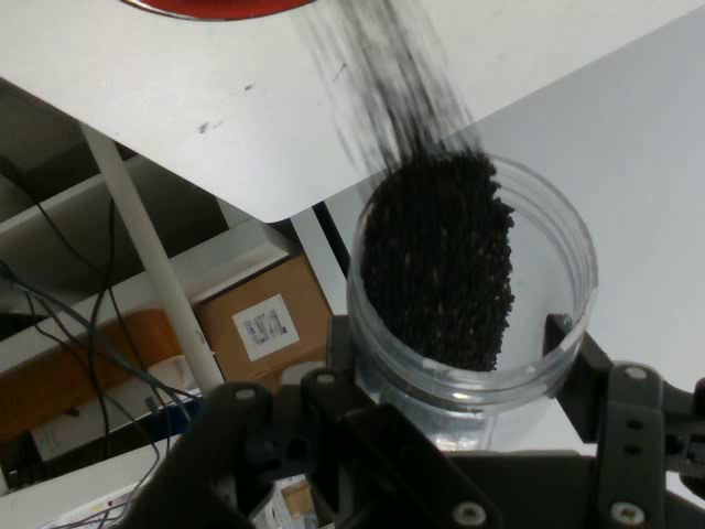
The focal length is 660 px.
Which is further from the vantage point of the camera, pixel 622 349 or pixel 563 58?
pixel 622 349

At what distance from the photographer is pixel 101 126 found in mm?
398

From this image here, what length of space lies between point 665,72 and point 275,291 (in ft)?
2.409

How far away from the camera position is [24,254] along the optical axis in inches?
50.85

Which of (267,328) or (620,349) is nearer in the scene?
(620,349)

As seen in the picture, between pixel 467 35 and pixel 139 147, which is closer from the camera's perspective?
pixel 139 147

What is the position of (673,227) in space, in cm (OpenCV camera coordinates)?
(42.7, -4.8, 89.7)

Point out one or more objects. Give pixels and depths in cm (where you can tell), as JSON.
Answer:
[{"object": "cardboard box", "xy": [264, 320], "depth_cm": 124.2}, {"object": "jar", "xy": [474, 277]}, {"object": "red bowl", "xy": [209, 10]}]

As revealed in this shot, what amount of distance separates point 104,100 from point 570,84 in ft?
2.337

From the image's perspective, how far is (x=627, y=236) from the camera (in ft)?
2.995

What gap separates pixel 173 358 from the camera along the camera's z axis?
3.627ft

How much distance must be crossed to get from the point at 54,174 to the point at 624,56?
118.4 centimetres

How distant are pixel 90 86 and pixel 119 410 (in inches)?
34.45

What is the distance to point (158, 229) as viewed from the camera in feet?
4.633

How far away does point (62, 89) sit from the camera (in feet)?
1.144

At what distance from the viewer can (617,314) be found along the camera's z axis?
3.035 feet

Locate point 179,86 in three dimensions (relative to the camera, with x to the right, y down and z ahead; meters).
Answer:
(-0.103, -0.105, 0.396)

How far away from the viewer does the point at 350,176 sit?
69.3 cm
